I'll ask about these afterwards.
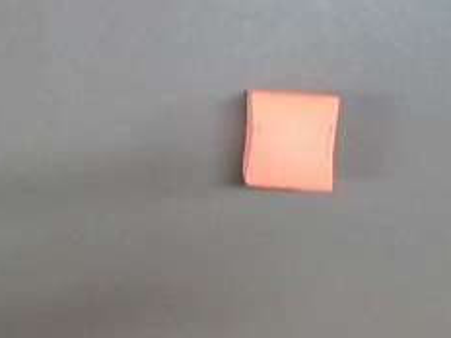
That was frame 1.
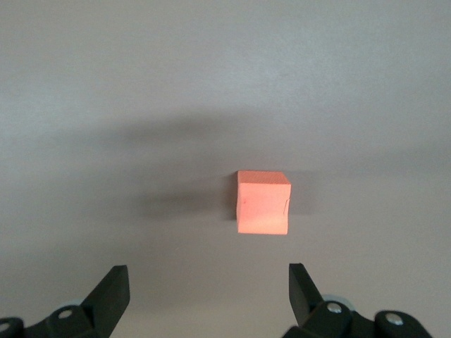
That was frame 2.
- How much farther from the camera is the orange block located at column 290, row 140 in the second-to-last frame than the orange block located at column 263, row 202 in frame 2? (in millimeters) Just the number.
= 197
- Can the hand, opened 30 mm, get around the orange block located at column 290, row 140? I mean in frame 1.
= No
